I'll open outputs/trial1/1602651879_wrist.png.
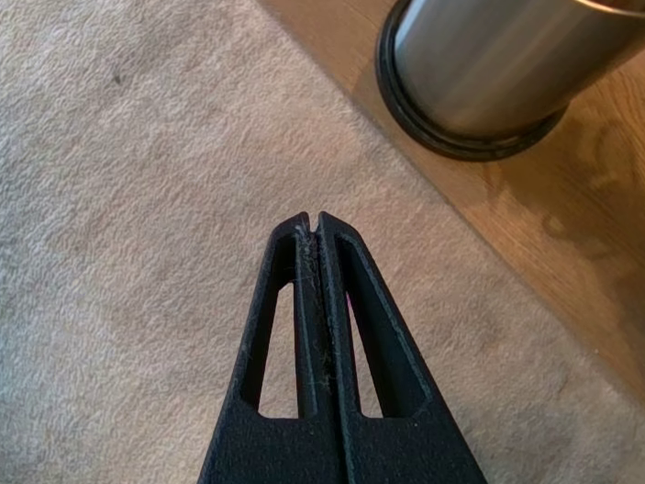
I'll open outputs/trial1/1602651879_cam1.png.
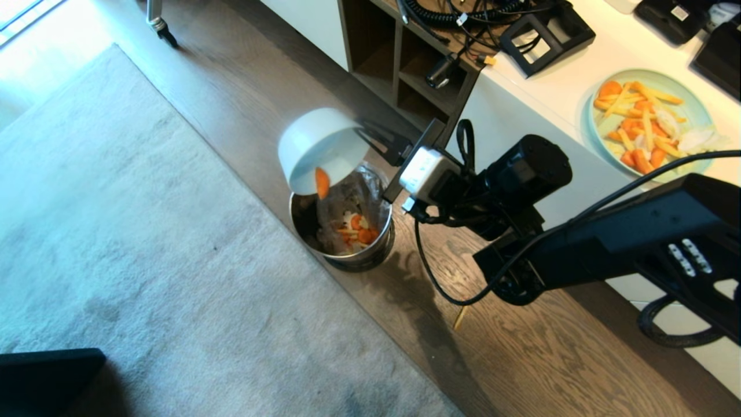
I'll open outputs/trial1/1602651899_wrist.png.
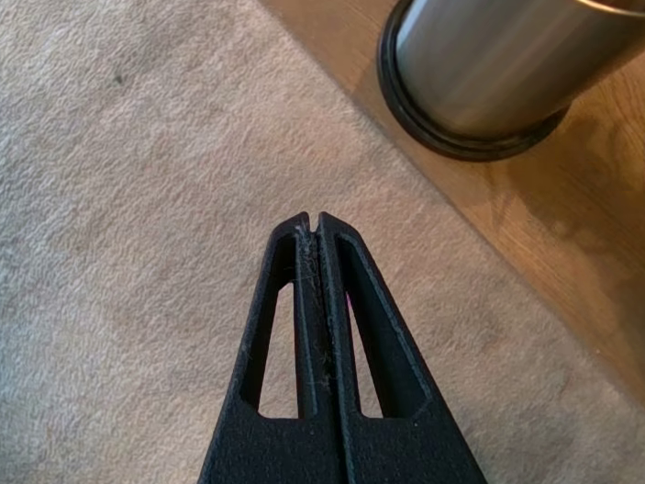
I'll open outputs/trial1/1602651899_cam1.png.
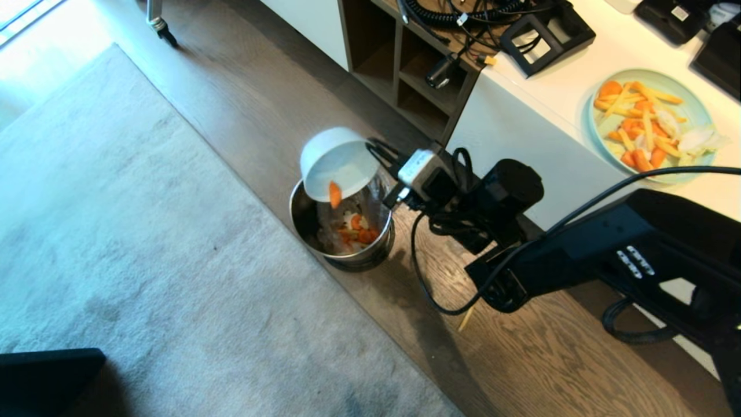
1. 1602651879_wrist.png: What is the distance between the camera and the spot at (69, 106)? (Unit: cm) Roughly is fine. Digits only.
67
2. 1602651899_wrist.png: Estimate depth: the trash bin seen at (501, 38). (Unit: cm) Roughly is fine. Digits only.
51
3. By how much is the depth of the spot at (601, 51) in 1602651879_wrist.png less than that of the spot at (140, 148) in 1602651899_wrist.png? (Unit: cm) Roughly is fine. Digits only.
19
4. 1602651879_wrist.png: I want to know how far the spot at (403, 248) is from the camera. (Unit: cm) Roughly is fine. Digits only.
69
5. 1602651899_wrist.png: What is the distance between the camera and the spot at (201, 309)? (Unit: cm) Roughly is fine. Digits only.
66
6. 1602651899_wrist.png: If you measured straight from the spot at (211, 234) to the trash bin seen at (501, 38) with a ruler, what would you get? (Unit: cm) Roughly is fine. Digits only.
35
